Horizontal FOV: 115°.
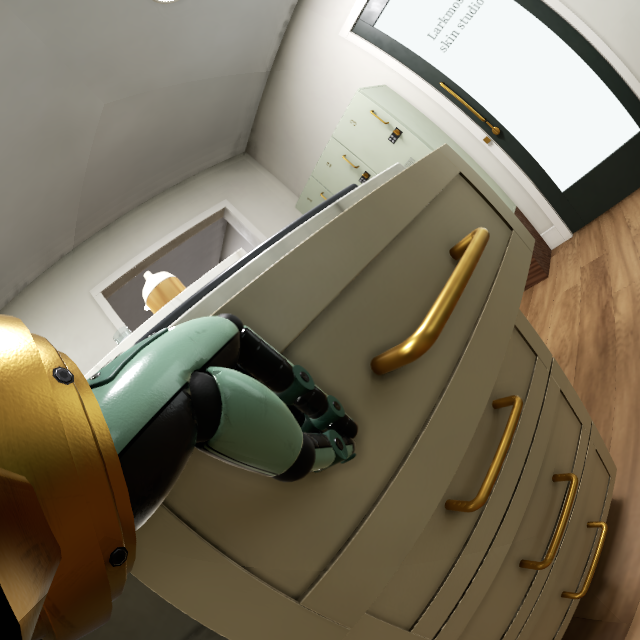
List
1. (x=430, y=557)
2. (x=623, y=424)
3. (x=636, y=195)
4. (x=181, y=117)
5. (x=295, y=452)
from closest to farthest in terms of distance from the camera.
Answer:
(x=295, y=452), (x=430, y=557), (x=623, y=424), (x=636, y=195), (x=181, y=117)

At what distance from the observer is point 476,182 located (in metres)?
0.337

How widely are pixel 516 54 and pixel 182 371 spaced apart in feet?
7.199

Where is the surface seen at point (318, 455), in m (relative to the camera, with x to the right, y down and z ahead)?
(-0.001, 0.047, 0.105)

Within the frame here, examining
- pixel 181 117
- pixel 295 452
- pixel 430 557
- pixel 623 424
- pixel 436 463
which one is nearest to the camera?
pixel 295 452

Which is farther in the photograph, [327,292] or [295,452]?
[327,292]

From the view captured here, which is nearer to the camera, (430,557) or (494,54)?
(430,557)

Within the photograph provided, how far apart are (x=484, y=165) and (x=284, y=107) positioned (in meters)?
1.742

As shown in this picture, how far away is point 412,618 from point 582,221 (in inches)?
88.86

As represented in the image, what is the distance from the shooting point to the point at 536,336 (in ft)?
1.409

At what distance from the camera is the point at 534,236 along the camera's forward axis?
1700 mm

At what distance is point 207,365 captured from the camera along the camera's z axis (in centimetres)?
8.3

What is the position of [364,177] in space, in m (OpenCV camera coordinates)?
(0.296, -0.948, 1.966)

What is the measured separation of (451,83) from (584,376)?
1.805m

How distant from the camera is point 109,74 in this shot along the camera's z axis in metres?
1.127

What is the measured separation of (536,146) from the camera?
1439 mm

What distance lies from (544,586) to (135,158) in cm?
283.1

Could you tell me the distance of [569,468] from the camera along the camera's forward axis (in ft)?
1.215

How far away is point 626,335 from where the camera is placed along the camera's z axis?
2.499 feet

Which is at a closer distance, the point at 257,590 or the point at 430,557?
the point at 257,590

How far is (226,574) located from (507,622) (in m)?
0.430

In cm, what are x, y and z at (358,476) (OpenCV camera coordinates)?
(2.1, 8.6, 16.0)

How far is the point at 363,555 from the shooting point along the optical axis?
0.457ft
